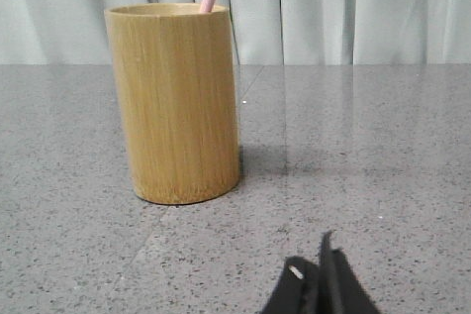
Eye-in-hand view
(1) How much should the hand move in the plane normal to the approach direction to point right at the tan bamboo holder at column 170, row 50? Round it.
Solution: 9 cm left, then 3 cm up.
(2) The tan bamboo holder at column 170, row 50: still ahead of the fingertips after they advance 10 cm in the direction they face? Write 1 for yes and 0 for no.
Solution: 1
